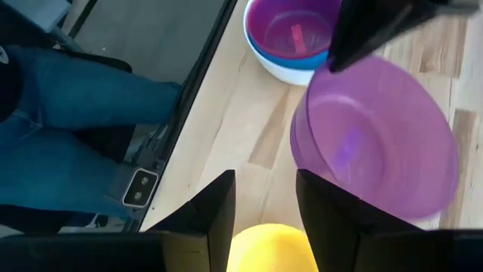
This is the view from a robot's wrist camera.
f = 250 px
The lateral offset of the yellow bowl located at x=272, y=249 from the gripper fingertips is 1.8 cm to the right.
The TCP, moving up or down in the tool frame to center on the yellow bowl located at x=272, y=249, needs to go 15.7 cm down.
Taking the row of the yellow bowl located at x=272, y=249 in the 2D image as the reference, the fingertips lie above it.
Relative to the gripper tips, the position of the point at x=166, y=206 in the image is lower.
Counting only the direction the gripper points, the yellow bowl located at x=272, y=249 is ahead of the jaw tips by 11.5 cm.
